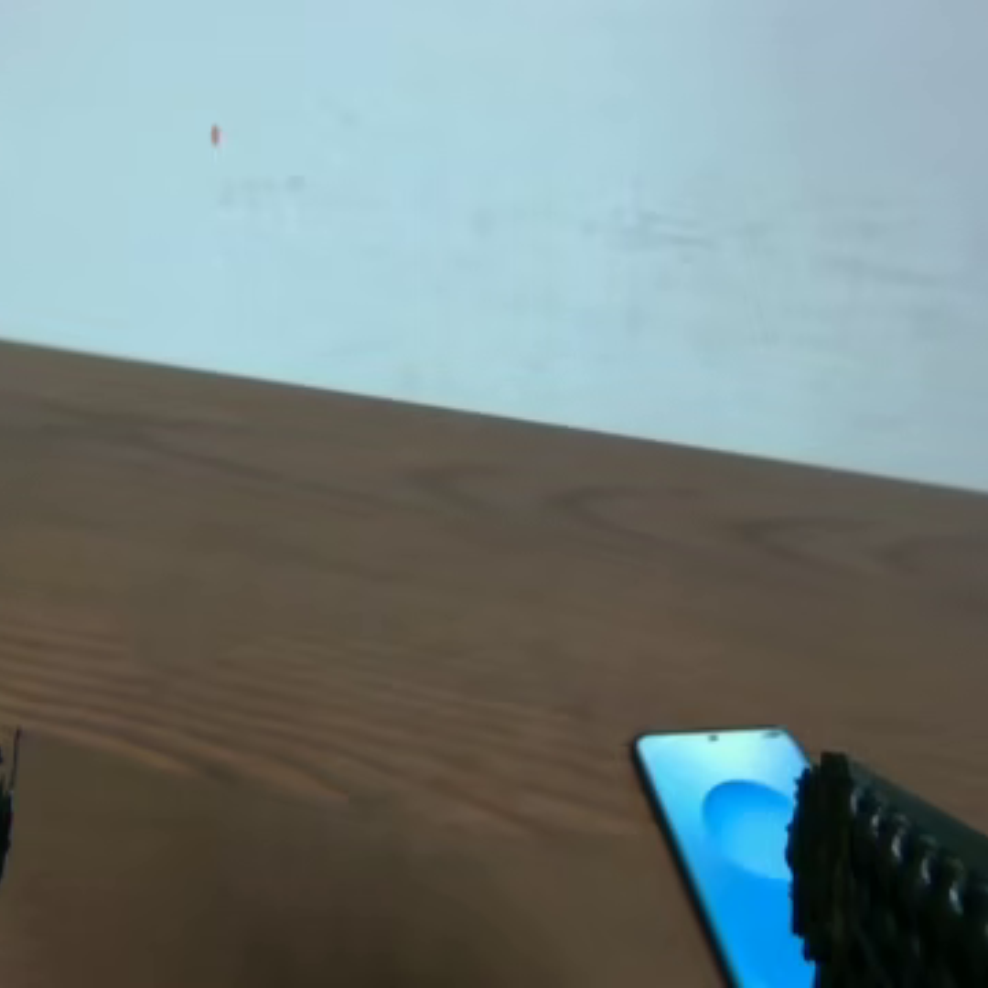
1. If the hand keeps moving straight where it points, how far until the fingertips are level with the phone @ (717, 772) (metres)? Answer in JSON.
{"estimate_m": 0.213}
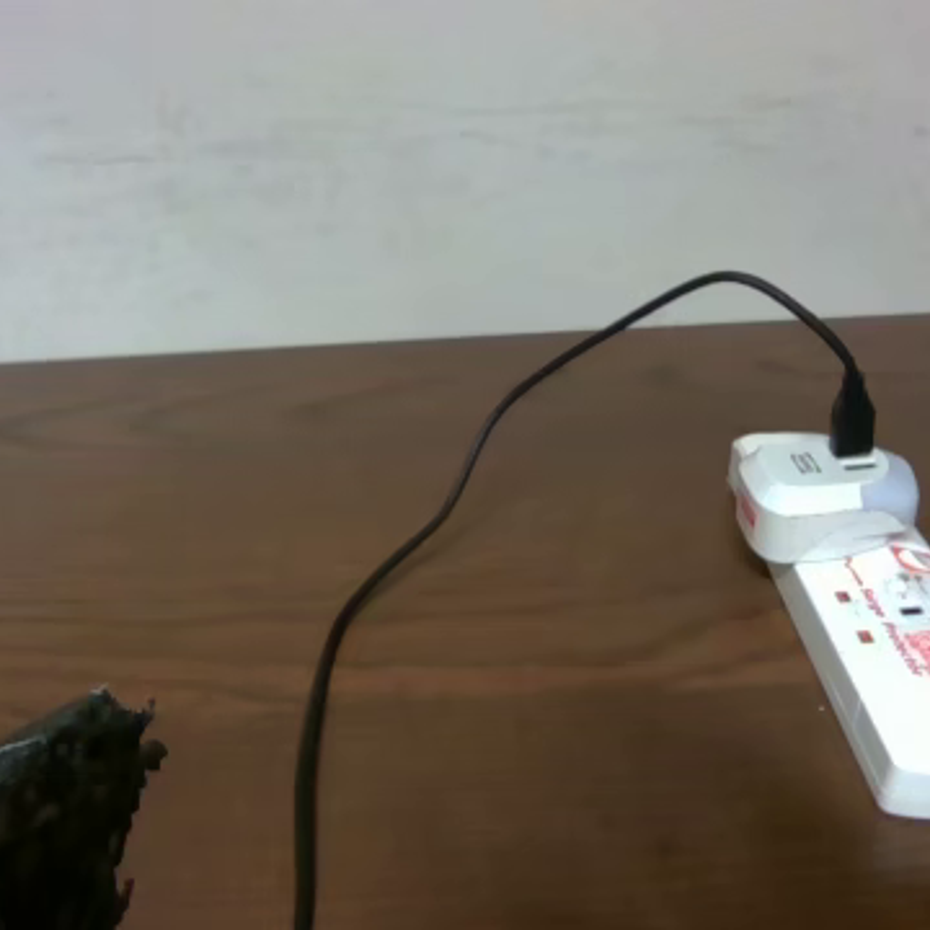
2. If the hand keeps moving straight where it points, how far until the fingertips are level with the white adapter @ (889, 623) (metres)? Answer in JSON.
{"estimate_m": 0.187}
